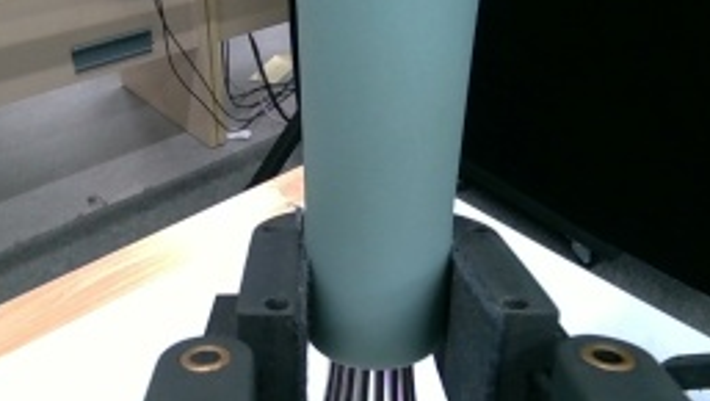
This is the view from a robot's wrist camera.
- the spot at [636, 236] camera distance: 112 centimetres
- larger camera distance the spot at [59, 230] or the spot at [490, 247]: the spot at [59, 230]
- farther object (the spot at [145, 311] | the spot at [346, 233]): the spot at [145, 311]
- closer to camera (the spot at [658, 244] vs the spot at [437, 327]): the spot at [437, 327]
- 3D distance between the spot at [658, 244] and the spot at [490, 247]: 113 centimetres
